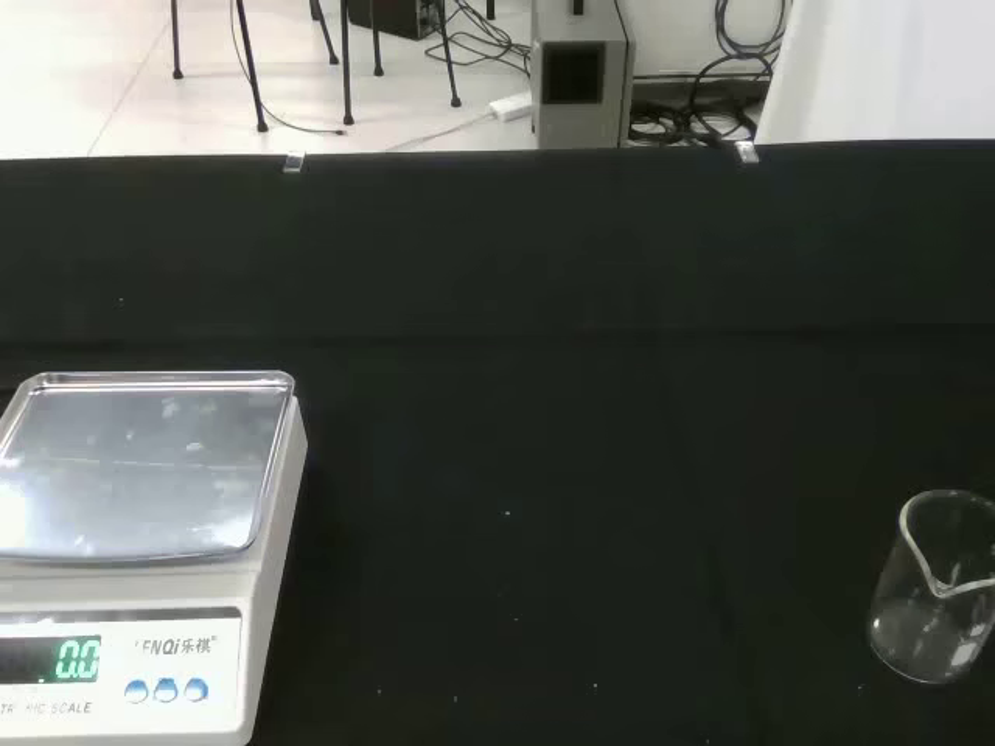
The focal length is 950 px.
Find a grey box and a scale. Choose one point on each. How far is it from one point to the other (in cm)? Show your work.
Grey box: at (579, 70), depth ≈ 215.6 cm
Scale: at (145, 544), depth ≈ 53.9 cm
Gap in the image plane ≈ 86.9 cm
Depth gap = 215.6 - 53.9 = 161.7 cm
Distance = √(gap in the image plane² + depth gap²) = √(86.9² + 161.7²) = 183.6 cm
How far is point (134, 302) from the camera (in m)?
0.841
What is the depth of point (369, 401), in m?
0.745
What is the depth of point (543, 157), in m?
1.049
